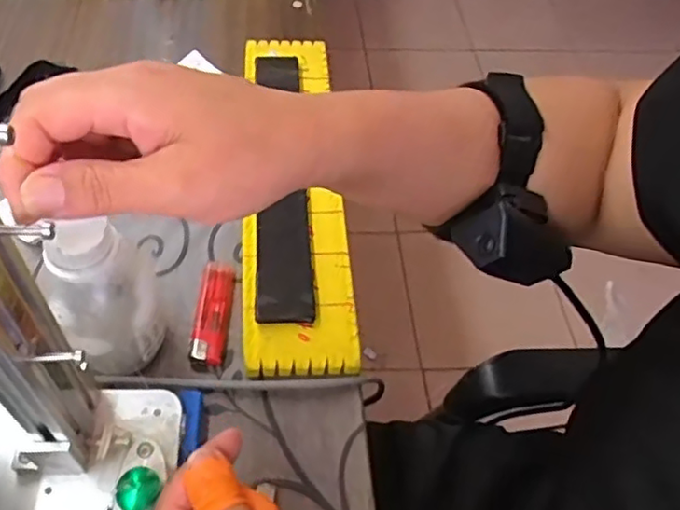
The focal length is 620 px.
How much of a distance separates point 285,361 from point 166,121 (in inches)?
9.23

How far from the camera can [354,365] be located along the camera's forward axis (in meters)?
0.43

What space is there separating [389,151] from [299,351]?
0.627 feet

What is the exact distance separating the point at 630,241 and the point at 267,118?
9.64 inches

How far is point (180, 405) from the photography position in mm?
393

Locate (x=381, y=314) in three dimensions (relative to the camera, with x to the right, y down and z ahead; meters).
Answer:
(0.072, 0.103, 1.127)

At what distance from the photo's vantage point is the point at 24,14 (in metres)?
0.61

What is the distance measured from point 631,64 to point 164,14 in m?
1.41

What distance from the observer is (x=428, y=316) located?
3.721ft

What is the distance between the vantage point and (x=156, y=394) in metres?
0.39

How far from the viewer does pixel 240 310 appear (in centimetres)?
45.5

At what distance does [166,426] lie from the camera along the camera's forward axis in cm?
38.4

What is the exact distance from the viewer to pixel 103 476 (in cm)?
36.5

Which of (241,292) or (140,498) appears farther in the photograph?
(241,292)

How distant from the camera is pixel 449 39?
1775mm

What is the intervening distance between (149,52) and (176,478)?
0.45 meters

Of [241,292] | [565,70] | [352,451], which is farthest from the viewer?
[565,70]

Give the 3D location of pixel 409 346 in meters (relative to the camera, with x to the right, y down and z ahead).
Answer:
(0.120, 0.160, 1.143)

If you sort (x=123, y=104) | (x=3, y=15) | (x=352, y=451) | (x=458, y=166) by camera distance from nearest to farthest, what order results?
(x=123, y=104) < (x=458, y=166) < (x=352, y=451) < (x=3, y=15)

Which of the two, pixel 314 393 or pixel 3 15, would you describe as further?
pixel 3 15

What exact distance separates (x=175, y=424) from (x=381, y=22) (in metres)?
1.44

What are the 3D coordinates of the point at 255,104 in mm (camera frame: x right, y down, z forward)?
(-35, -62, 251)

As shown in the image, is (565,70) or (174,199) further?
(565,70)
